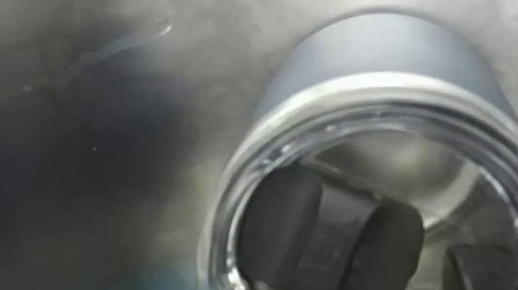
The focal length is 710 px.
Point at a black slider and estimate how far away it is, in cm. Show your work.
Position in the image: (330, 237)
Opposite edges: (245, 212), (413, 273)
Apparent span = sqrt((413 - 245)^2 + (273 - 212)^2) = 179 px
True span ≈ 4.4 cm
Distance from the camera = focal length * true span / apparent span = 710 * 4.4 / 179 = 17.5 cm
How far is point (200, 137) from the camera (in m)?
0.278
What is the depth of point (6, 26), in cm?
20.2
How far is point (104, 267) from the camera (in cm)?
25.9
